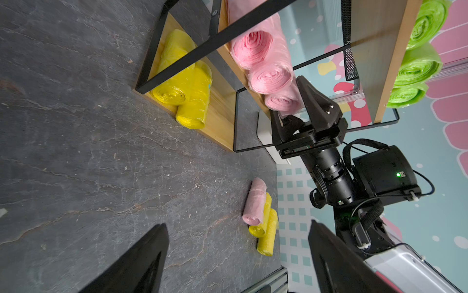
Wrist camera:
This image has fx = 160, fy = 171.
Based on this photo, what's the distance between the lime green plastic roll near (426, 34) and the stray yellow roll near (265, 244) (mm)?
524 mm.
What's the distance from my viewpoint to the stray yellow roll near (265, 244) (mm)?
492 mm.
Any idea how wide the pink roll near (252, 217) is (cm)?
5.4 cm.
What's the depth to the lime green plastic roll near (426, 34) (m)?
0.187 m.
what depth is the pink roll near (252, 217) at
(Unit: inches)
17.7 in.
